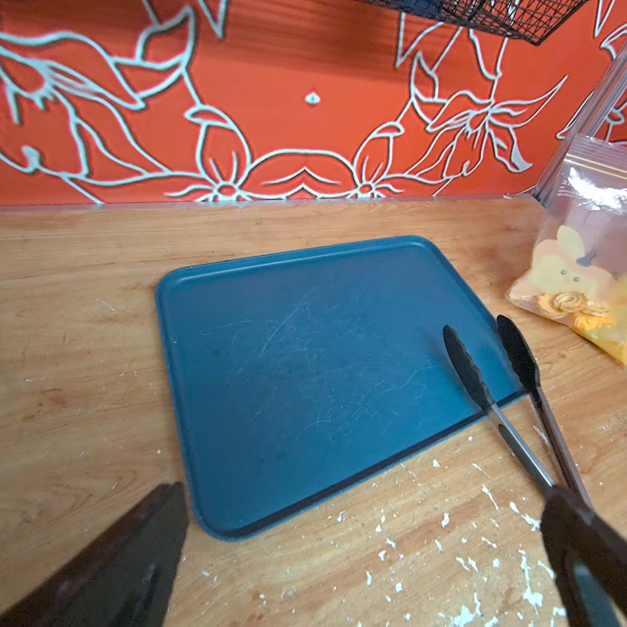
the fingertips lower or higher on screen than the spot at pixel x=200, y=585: higher
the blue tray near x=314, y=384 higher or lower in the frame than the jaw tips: higher
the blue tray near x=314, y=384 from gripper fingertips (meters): 0.261
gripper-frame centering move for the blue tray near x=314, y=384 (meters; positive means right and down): -0.049, 0.138
